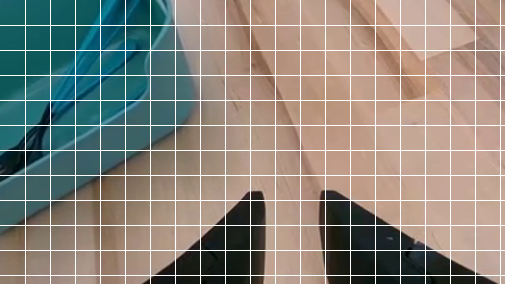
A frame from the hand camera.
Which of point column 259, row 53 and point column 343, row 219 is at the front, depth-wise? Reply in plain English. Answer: Point column 343, row 219 is closer to the camera.
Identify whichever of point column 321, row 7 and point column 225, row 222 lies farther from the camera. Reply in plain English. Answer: Point column 321, row 7 is the more distant one.
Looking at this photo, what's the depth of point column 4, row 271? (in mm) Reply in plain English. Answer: It's 254 mm away.
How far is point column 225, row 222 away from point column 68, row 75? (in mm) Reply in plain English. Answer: That's roughly 248 mm.
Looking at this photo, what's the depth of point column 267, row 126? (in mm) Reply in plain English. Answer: Roughly 265 mm from the viewpoint.
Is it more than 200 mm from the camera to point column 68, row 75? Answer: yep
